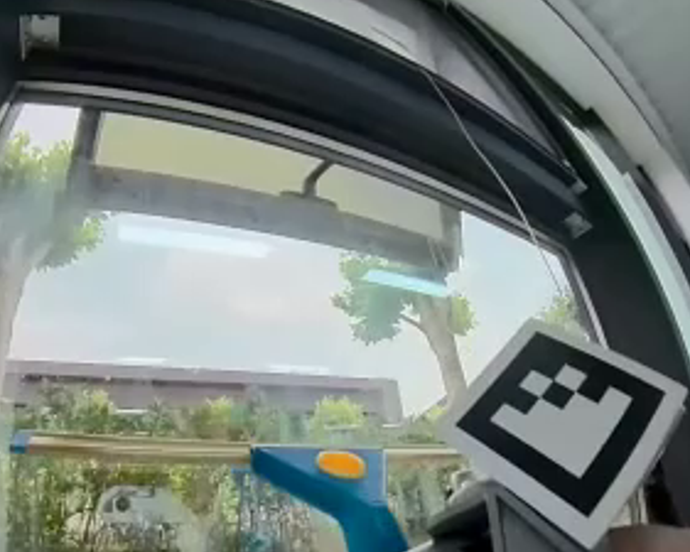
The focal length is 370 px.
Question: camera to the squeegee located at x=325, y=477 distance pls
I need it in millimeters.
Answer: Roughly 172 mm.

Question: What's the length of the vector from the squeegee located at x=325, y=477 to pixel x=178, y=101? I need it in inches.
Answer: Looks like 14.1 in.

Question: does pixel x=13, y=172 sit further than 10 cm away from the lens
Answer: yes

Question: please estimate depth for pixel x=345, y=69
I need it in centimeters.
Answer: The depth is 39.6 cm.

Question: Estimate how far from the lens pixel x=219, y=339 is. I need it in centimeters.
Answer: Estimated at 29.6 cm.

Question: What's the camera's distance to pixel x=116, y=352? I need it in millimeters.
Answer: About 239 mm.

